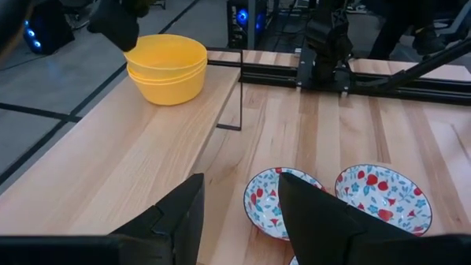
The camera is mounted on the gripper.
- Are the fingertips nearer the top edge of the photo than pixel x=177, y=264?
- Yes.
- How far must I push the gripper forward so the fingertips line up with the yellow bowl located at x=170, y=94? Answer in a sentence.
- The gripper's remaining advance to be level with the yellow bowl located at x=170, y=94 is 26.3 cm.
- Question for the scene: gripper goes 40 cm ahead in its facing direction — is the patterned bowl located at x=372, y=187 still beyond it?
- No.
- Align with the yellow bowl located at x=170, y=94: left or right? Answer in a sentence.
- In this image, the yellow bowl located at x=170, y=94 sits on the gripper's left.
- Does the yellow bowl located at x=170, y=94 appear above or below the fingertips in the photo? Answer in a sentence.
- The yellow bowl located at x=170, y=94 appears above the fingertips in the photo.
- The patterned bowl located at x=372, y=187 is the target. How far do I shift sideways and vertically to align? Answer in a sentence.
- To face the patterned bowl located at x=372, y=187 head-on, the hand should translate 22.9 cm to the right and 15.0 cm down.
